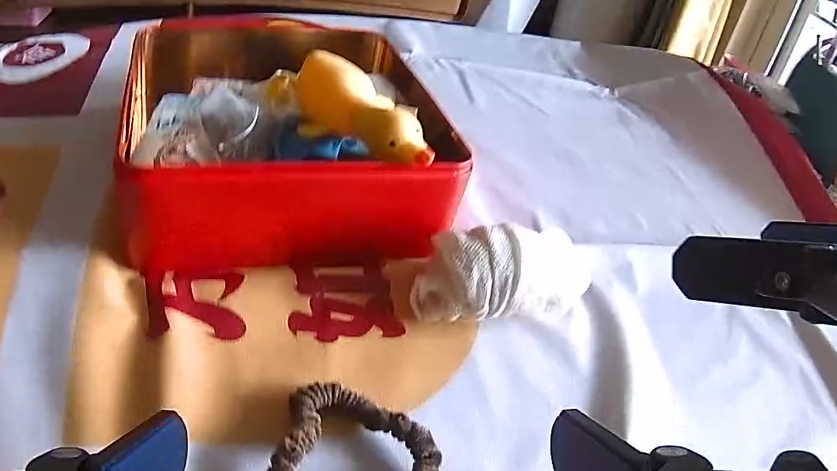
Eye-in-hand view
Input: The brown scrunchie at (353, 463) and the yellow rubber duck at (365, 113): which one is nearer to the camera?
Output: the brown scrunchie
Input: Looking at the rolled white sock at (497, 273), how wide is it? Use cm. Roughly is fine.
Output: 5 cm
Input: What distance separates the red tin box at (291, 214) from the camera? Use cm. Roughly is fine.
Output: 28 cm
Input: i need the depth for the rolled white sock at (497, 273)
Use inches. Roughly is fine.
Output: 11 in
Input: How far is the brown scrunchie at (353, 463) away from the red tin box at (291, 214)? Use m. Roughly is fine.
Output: 0.12 m
